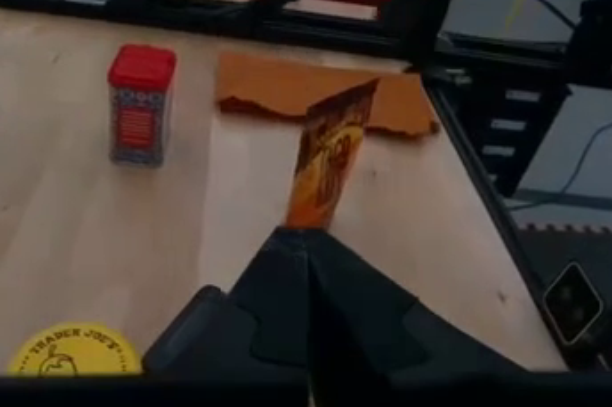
Seen from the camera, does reaching the yellow lid at (73, 349) from its right put the hand between the orange packet at (338, 114) and the yellow lid at (73, 349)? -> Yes
Is the yellow lid at (73, 349) lost if only the right half of the frame is kept? -> Yes
At a constant speed, which of the yellow lid at (73, 349) or the orange packet at (338, 114) would the camera reach later if heading straight for it? -> The orange packet
If this image is rotated 90 degrees clockwise, would the orange packet at (338, 114) end up below or above the gripper? -> Below
